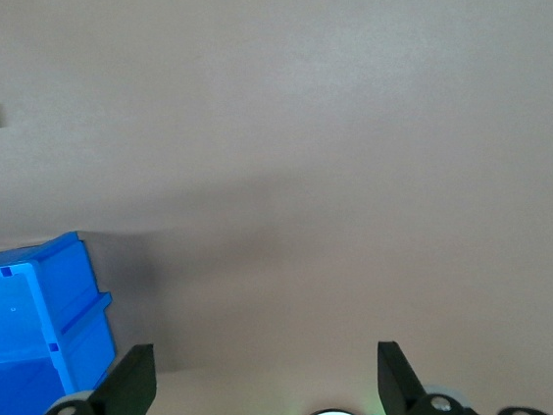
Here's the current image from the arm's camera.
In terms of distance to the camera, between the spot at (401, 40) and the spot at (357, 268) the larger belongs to the spot at (357, 268).
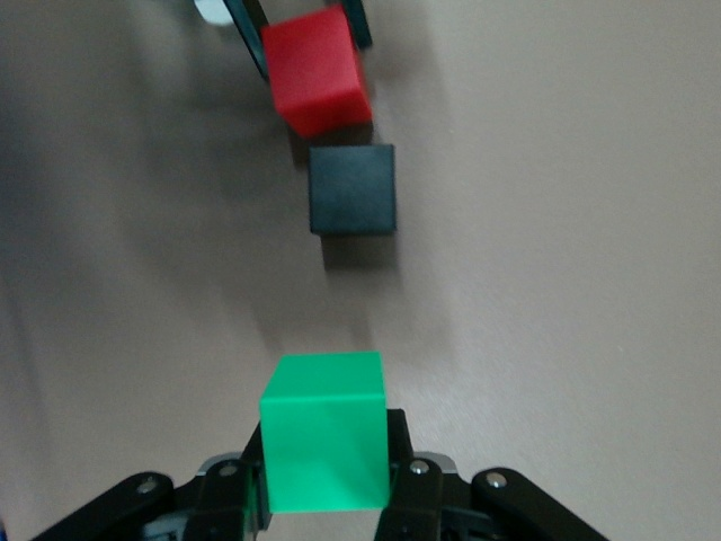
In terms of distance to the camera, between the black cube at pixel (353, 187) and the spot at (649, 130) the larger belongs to the spot at (649, 130).
